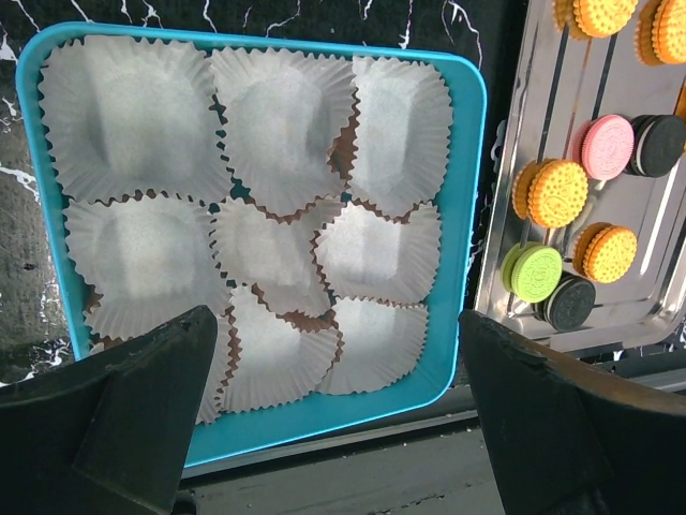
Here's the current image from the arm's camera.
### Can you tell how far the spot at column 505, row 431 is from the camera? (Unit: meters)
approximately 0.109 meters

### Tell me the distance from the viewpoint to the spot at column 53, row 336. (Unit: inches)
approximately 8.2 inches

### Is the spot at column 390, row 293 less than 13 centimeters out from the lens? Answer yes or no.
no

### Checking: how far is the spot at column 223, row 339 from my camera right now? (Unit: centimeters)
approximately 21.3 centimeters

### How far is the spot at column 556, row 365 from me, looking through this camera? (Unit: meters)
approximately 0.092 meters

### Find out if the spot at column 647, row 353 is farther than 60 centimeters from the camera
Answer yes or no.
no

